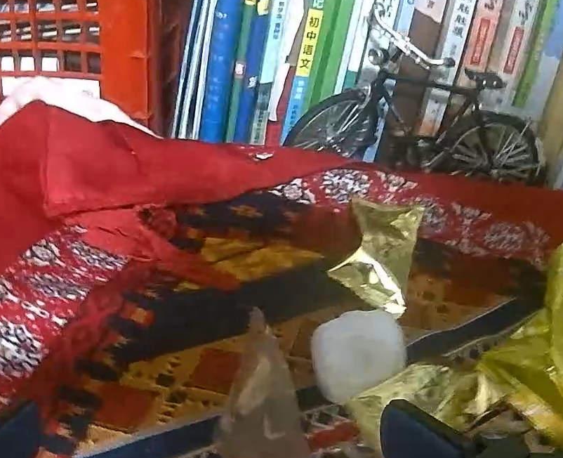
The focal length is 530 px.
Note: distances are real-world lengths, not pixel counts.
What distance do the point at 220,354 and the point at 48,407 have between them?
0.071m

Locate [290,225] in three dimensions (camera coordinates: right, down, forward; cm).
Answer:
(0.5, -0.2, 27.2)

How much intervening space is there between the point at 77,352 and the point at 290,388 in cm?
8.3

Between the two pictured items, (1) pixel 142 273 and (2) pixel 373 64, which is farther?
(2) pixel 373 64

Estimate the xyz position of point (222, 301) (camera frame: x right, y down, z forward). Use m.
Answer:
(-0.026, 0.031, 0.227)

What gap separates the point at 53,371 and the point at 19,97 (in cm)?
17.4

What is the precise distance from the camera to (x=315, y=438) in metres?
0.183

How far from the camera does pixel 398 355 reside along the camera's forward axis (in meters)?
0.199

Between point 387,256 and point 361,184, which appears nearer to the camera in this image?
point 387,256

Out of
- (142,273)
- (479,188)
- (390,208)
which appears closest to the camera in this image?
(142,273)

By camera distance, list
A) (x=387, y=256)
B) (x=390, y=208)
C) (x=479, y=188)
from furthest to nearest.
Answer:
(x=479, y=188) > (x=390, y=208) > (x=387, y=256)

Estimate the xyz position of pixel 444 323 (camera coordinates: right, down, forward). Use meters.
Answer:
(0.079, 0.043, 0.241)

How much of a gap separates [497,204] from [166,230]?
0.653 ft

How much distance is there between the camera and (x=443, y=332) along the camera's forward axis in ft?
0.774

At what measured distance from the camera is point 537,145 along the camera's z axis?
1.028ft

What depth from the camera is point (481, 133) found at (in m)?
0.315

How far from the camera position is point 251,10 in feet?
0.893

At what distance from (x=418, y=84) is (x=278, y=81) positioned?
0.281 feet

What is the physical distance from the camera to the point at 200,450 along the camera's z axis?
0.171 meters

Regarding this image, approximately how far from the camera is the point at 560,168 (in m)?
0.349

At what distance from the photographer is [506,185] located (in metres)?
0.316

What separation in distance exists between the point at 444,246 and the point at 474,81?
0.109 metres

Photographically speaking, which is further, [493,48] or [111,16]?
[493,48]
